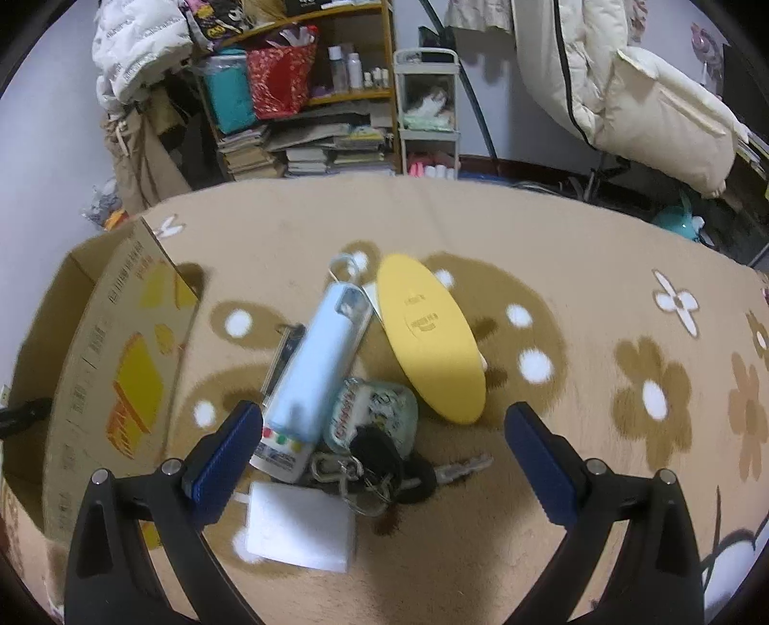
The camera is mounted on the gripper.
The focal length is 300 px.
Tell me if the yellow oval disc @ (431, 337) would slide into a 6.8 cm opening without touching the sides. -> yes
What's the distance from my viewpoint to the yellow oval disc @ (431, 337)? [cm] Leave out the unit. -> 19.2
